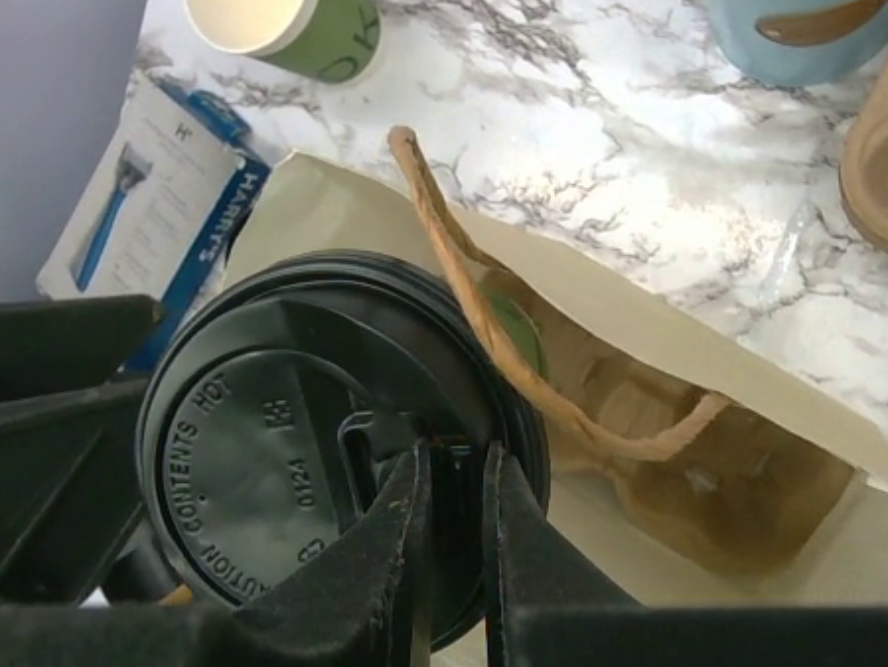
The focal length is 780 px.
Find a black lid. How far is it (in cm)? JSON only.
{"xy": [330, 360], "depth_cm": 15.0}
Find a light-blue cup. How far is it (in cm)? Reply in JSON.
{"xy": [804, 18], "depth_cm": 33.8}
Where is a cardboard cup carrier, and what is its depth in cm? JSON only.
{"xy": [717, 482], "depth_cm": 44.6}
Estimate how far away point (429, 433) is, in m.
0.150
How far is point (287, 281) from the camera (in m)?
0.159
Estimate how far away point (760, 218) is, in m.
0.440
